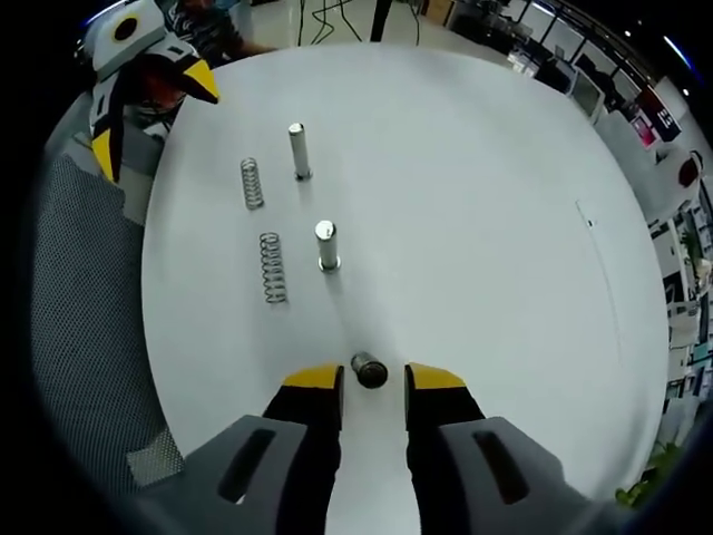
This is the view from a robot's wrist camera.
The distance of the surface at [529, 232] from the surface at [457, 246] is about 11 cm.
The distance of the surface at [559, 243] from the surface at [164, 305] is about 43 cm.
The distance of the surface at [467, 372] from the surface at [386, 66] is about 45 cm.
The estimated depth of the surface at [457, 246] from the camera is 20 cm.
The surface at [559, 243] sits 22 cm from the camera.
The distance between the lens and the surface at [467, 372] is 16 cm.
